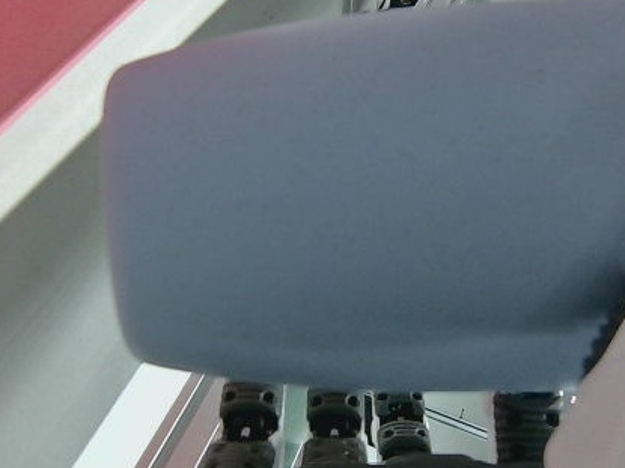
What is the depth value of the cup at (428,184)?
10.1 centimetres.
distance from camera to the spot at (182,304)?
11.6 centimetres.
So how far away from us is the spot at (615,26) in this picture?
9.9 centimetres.
